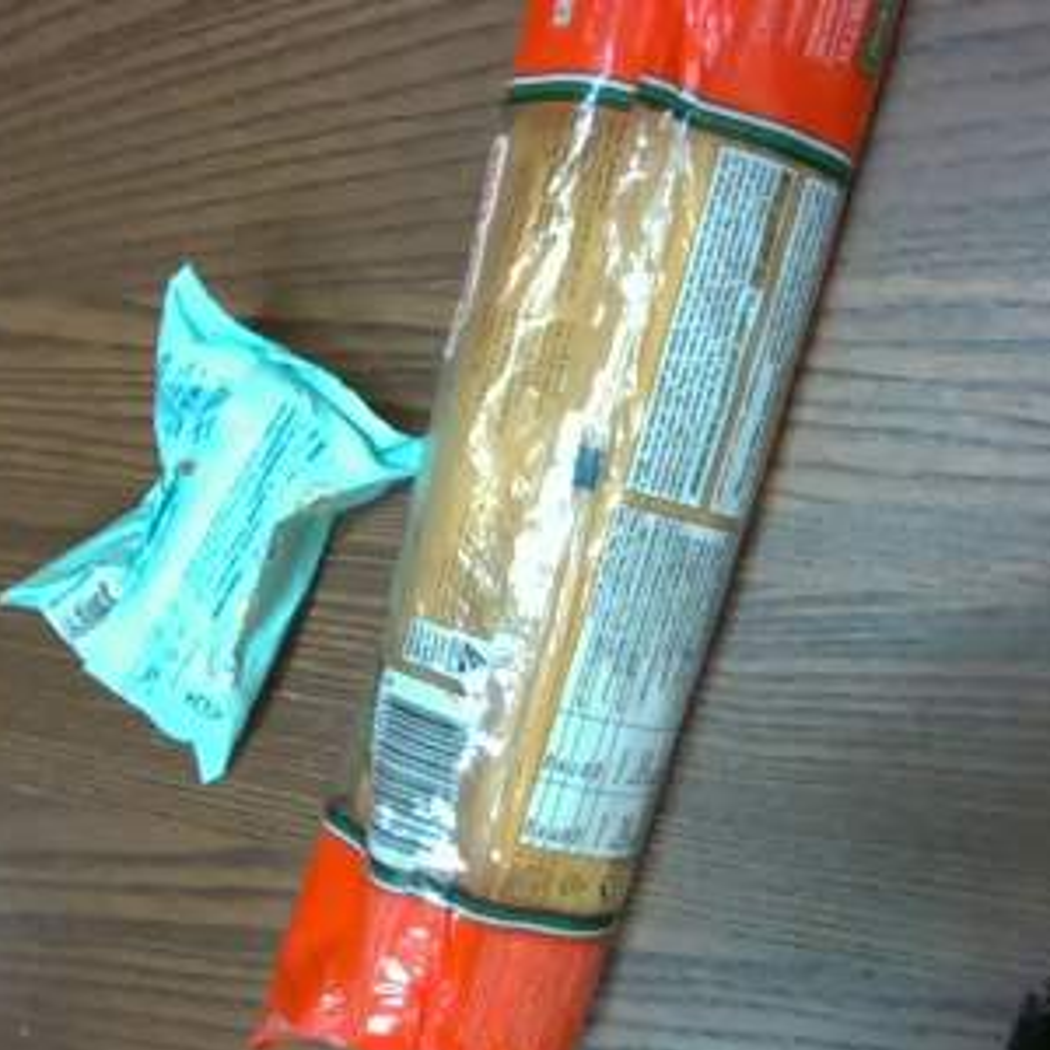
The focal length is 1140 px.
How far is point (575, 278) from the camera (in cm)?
24.2
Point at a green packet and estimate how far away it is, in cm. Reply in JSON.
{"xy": [173, 593], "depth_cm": 31.1}
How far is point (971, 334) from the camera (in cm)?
25.5
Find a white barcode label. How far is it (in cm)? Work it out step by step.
Pixel: (425, 733)
Edge pixels: (411, 866), (426, 685)
Apparent size = sqrt((426 - 411)^2 + (866 - 685)^2) = 182 px
True size ≈ 4.3 cm
Distance from the camera = focal length * true size / apparent size = 1140 * 4.3 / 182 = 26.9 cm
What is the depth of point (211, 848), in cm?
34.9
